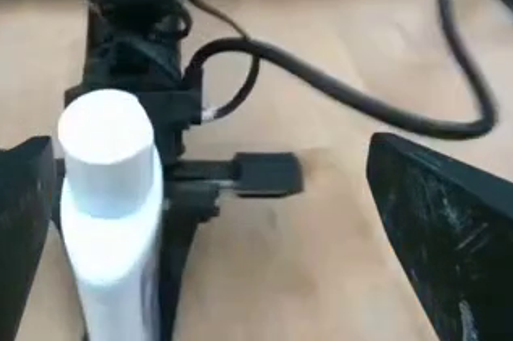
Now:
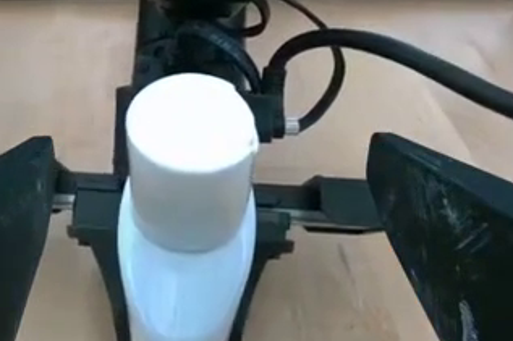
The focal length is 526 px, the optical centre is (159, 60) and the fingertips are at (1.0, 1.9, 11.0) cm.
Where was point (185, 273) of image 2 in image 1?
[105, 232]
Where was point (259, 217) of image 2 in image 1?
[181, 188]
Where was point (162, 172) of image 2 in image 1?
[84, 164]
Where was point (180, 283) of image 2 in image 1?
[102, 240]
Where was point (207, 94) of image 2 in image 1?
[117, 107]
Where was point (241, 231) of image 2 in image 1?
[149, 201]
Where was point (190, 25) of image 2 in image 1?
[123, 35]
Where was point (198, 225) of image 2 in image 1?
[112, 198]
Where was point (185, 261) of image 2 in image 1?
[105, 223]
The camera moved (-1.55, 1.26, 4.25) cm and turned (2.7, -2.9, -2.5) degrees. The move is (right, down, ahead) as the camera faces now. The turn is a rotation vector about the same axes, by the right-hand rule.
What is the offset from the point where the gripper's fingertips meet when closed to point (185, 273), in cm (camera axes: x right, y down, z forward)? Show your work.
Same point in image 1: (105, 232)
Lens distortion: small
Corrected for the turn = (105, 232) rotated by (-2.7, 2.9, 2.5) degrees = (123, 257)
Disparity in x = 123 − 185 = -62 px
Pixels from centre = 123 − 159 = -36 px
Depth = (focal length × move right − pixels from centre × move ahead) / disparity = (526 × (-1.55) − (-36) × 4.25) / (-62) = (-815.3 − (-153)) / (-62) = -662.3 / (-62) = 10.7 cm
Right of the camera = (x − centre x) × depth / focal length = (185 − 159) × 10.7 / 526 = 0.5 cm
Down from the camera = (y − centre y) × depth / focal length = (273 − 60) × 10.7 / 526 = 4.3 cm
From the fingertips = (right, down, depth) − fingertips = (0.5, 4.3, 10.7) − (1.0, 1.9, 11.0) = (-0.5, 2.4, -0.3) cm
Between the fingers? no
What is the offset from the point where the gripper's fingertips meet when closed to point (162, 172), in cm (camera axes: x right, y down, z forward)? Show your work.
Same point in image 1: (84, 164)
Lens distortion: small
Corrected for the turn = (84, 164) rotated by (-2.7, 2.9, 2.5) degrees = (105, 186)
Disparity in x = 105 − 162 = -57 px
Pixels from centre = 105 − 159 = -54 px
Depth = (focal length × move right − pixels from centre × move ahead) / disparity = (526 × (-1.55) − (-54) × 4.25) / (-57) = (-815.3 − (-229.5)) / (-57) = -585.8 / (-57) = 10.3 cm
Right of the camera = (x − centre x) × depth / focal length = (162 − 159) × 10.3 / 526 = 0.1 cm
Down from the camera = (y − centre y) × depth / focal length = (172 − 60) × 10.3 / 526 = 2.2 cm
From the fingertips = (right, down, depth) − fingertips = (0.1, 2.2, 10.3) − (1.0, 1.9, 11.0) = (-0.9, 0.3, -0.7) cm
Between the fingers? yes
